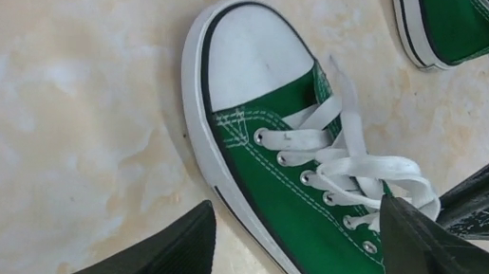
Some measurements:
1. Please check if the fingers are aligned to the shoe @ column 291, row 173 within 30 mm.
No
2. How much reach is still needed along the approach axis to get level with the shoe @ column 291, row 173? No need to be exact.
6 cm
